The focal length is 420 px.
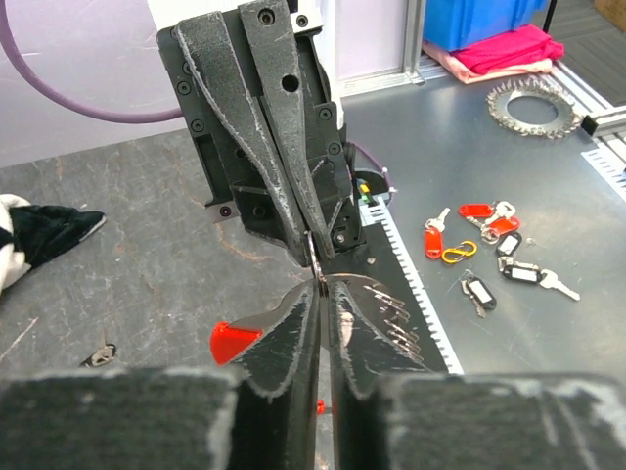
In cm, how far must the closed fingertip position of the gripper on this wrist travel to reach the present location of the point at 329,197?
7.5

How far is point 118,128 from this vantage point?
805mm

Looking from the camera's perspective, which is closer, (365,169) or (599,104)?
(365,169)

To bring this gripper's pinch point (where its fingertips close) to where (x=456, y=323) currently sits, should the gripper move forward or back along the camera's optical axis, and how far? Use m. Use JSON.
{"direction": "forward", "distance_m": 0.354}

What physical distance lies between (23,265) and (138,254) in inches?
5.85

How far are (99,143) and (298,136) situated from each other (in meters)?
0.776

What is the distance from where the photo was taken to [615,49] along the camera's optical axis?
2251 mm

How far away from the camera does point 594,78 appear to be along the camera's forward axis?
2098 mm

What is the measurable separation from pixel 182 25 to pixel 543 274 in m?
0.513

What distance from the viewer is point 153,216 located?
0.663 m

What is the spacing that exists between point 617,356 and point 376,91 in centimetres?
59.0

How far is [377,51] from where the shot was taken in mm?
808

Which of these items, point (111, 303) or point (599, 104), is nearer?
point (111, 303)

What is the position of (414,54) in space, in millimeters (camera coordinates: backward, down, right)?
(-814, -351, 198)

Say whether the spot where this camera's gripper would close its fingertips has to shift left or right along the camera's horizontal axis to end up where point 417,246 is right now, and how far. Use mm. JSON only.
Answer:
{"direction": "right", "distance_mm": 141}

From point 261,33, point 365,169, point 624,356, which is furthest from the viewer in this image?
point 365,169

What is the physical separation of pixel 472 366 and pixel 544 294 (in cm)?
14.0

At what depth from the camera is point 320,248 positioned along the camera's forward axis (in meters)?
0.155

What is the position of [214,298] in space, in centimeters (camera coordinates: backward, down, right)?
(-56.2, 8.3, -12.9)

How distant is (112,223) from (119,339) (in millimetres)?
205

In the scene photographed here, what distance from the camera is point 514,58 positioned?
31.63 inches

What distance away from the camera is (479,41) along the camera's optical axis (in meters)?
0.826

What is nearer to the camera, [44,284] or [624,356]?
[624,356]

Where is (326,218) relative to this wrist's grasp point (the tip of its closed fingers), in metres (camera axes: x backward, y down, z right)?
(-0.044, -0.026, 0.003)

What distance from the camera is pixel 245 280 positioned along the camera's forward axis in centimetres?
57.5

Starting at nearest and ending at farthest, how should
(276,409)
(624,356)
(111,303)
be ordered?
(276,409), (624,356), (111,303)

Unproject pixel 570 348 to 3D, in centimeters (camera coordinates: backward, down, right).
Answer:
(-47.0, 13.0, 29.6)
